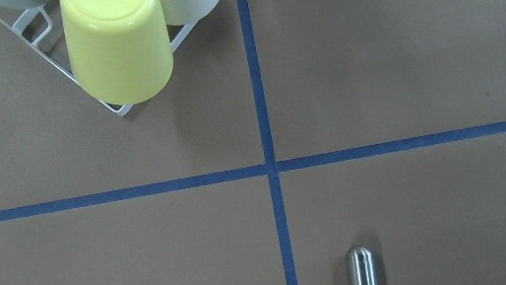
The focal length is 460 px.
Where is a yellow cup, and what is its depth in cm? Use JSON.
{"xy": [113, 21], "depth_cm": 26.7}
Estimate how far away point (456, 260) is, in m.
0.41
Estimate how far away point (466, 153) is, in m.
0.41
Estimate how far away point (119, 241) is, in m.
0.42
